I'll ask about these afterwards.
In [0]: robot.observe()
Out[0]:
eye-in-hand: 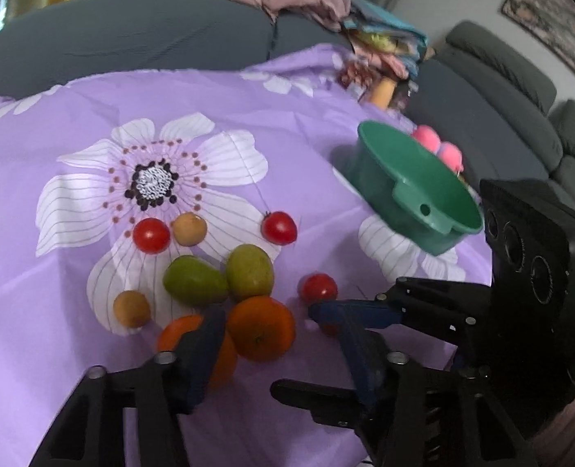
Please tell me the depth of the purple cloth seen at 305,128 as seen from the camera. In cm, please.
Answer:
about 36.7 cm
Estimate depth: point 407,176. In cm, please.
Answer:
about 36.8 cm
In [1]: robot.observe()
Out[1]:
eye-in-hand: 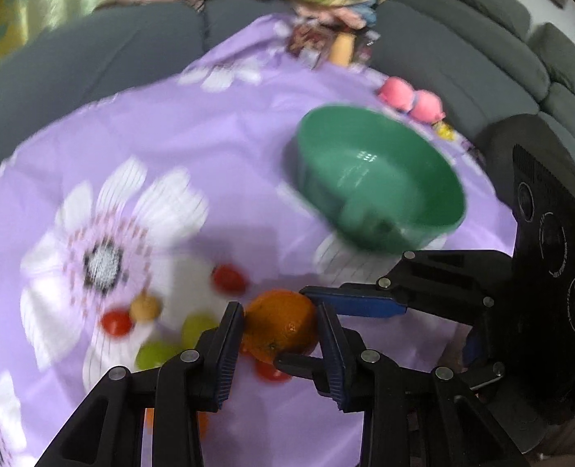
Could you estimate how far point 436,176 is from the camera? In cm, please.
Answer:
about 28.4 cm
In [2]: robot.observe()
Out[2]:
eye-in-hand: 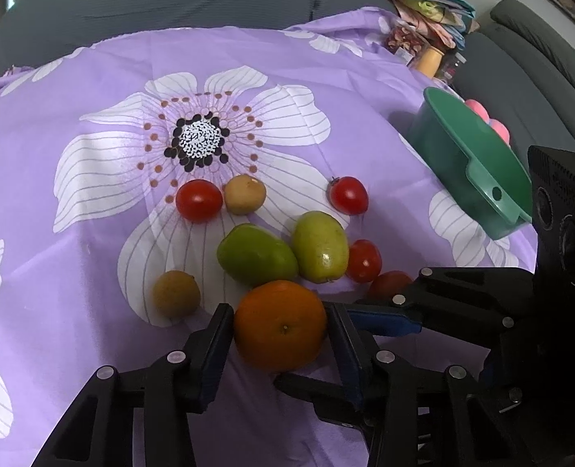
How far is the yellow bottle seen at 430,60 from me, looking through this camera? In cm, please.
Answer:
about 54.7 cm
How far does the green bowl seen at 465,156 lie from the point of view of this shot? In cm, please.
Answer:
about 16.6 cm
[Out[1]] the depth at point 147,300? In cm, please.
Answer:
about 17.3 cm
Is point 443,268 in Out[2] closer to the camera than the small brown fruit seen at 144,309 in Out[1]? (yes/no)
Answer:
yes
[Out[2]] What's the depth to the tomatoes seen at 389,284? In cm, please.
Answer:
about 14.1 cm
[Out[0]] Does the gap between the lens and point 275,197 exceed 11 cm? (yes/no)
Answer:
yes
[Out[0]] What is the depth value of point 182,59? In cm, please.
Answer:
about 42.7 cm
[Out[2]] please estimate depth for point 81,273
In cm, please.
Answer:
about 9.3 cm
